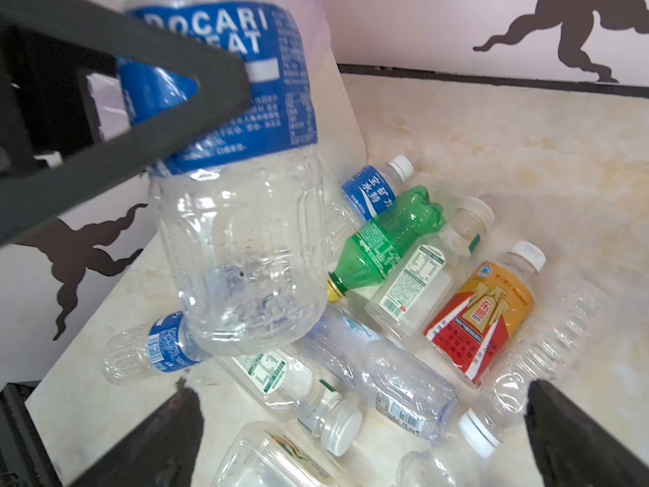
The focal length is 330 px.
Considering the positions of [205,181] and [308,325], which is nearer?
[205,181]

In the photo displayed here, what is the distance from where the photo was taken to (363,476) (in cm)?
32.7

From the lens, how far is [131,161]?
0.10 metres

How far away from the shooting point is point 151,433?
84 mm

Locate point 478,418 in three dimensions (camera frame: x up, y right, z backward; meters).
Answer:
(-0.134, 0.128, -0.276)

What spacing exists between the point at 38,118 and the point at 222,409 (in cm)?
36.0

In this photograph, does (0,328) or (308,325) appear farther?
(0,328)

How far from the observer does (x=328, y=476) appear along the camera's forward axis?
0.32 metres

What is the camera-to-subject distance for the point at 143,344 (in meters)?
0.44

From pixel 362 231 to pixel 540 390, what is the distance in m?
0.29

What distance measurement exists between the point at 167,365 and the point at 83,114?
347mm

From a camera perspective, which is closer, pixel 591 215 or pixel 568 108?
pixel 591 215

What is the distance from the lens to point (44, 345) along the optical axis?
25.34 inches

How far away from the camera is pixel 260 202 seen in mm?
126

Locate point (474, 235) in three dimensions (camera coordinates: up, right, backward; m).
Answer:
(0.009, 0.158, -0.334)

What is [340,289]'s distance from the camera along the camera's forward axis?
380mm

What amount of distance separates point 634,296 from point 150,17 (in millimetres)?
397

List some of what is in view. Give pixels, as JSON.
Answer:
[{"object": "clear plastic bottle", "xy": [230, 186]}]
